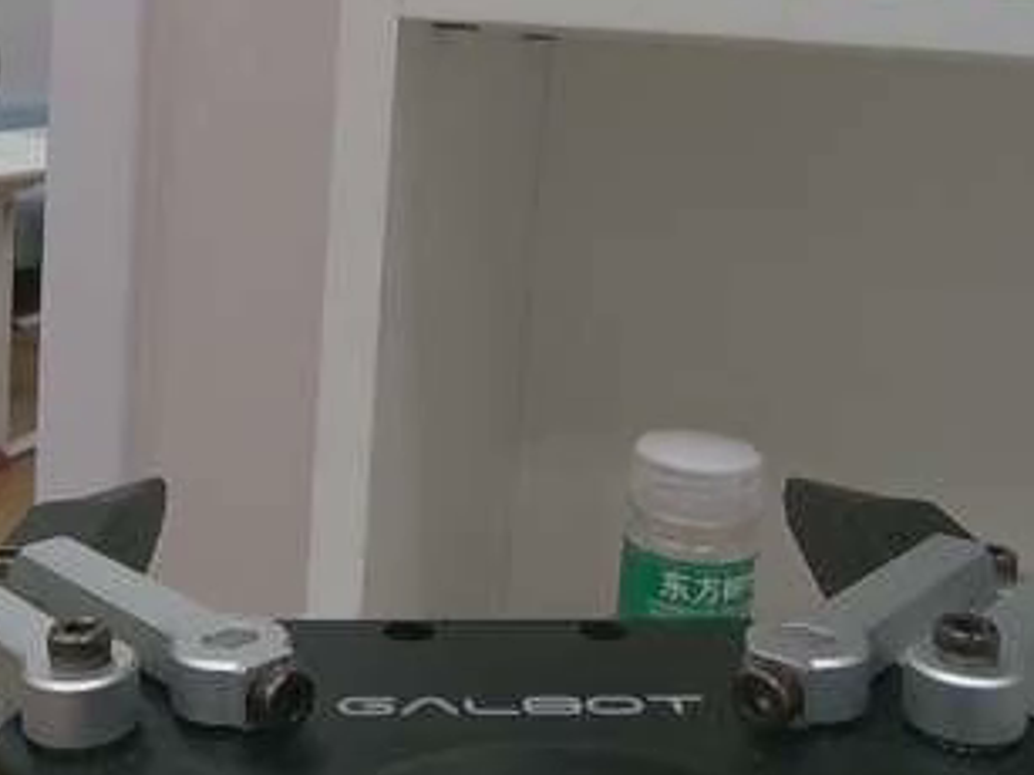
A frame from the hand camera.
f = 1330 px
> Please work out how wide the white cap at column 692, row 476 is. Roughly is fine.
0.03 meters.
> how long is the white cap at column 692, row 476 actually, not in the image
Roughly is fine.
0.04 meters.
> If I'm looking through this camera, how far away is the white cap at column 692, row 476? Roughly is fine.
0.39 meters.
